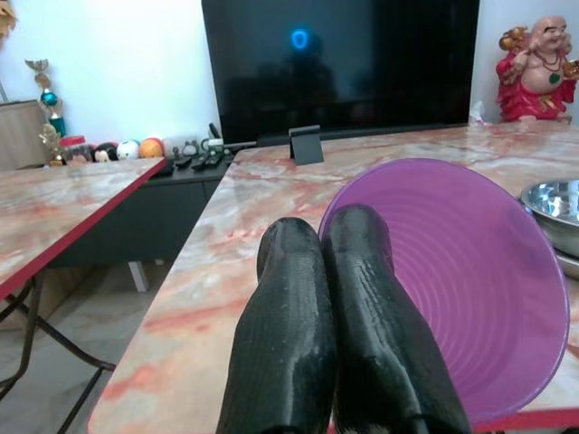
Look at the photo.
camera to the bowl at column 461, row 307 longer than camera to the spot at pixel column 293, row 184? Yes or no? No
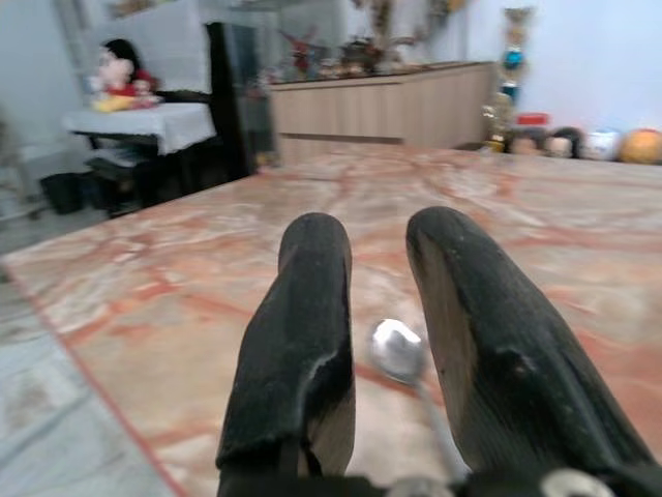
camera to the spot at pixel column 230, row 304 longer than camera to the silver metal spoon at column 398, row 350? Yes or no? Yes
